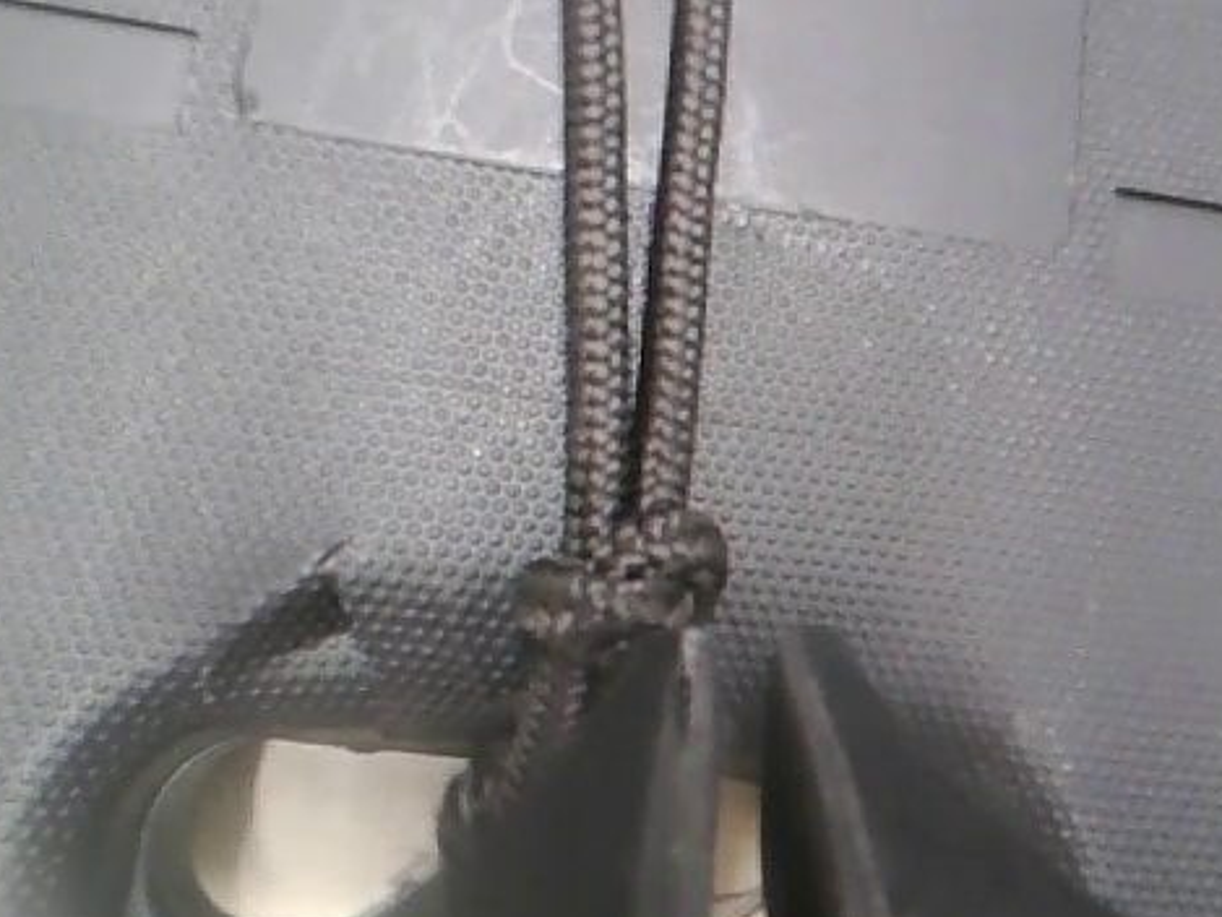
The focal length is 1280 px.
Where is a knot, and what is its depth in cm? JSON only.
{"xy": [660, 571], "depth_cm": 12.9}
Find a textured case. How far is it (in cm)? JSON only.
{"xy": [1158, 410], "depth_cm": 14.7}
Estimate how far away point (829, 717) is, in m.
0.096
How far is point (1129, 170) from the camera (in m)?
0.153
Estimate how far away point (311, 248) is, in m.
0.135
